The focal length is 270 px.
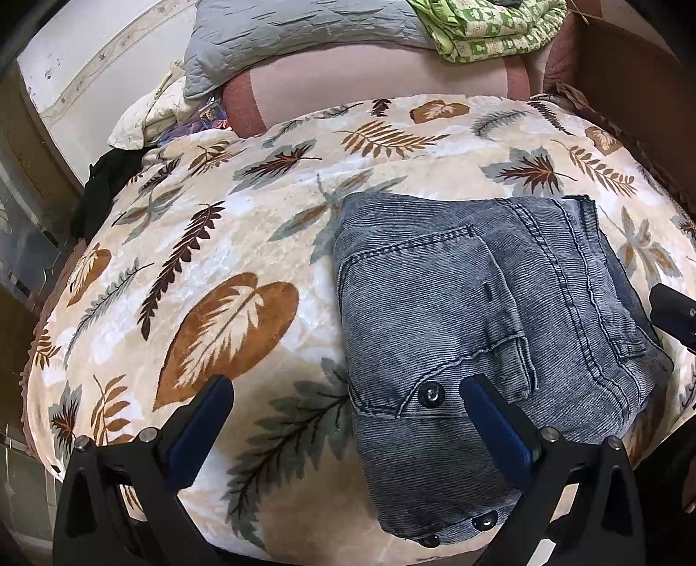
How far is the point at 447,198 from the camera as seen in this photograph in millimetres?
281

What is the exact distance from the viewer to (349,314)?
170 mm

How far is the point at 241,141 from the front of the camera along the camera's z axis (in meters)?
0.55

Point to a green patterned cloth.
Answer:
(486, 23)

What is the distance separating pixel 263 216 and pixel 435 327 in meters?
0.25

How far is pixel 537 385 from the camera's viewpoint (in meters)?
0.10

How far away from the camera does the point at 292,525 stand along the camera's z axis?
121 millimetres

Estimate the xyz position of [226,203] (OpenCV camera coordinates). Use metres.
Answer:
(-0.175, -0.118, 0.356)

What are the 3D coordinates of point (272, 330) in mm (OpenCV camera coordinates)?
(-61, 38, 213)

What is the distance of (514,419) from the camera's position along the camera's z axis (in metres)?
0.07

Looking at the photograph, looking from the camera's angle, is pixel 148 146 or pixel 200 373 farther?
pixel 148 146

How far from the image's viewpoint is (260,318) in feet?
0.73

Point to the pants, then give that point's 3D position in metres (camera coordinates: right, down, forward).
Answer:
(490, 330), at (0.077, 0.025, 0.132)

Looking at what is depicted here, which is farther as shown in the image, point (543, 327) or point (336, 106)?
point (336, 106)

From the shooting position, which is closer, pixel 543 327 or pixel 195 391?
pixel 543 327

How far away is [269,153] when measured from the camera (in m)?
0.44

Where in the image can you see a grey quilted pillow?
(276,36)

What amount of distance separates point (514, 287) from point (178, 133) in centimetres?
78.9

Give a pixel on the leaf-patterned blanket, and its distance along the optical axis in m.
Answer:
(241, 240), 0.299 m

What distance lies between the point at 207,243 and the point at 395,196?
23.6cm

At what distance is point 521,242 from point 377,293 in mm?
99
